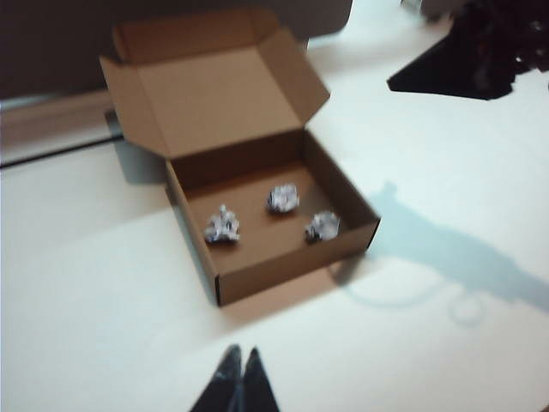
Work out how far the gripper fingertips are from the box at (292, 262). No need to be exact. Measured at the fingertips, my distance to the box is 34 centimeters.
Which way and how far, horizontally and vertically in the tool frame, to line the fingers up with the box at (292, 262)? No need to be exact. Aligning the claw with the box at (292, 262) in the gripper's frame takes 2 centimeters to the right and 19 centimeters down.
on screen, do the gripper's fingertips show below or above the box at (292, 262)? In the photo, the gripper's fingertips are below the box at (292, 262).
